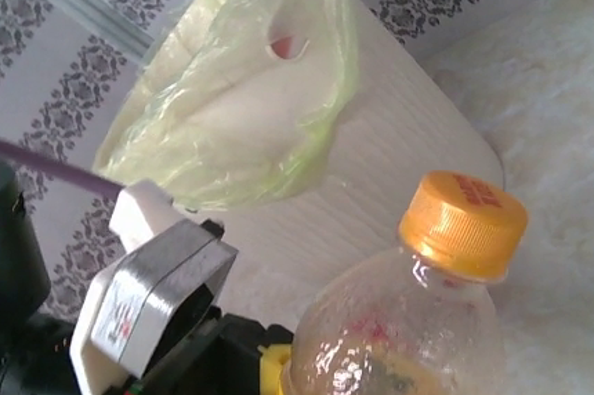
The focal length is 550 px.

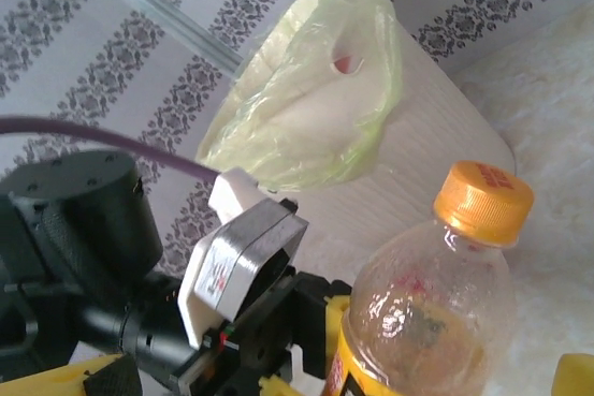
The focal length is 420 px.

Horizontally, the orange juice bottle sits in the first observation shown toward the right.
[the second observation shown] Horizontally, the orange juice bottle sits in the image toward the right.
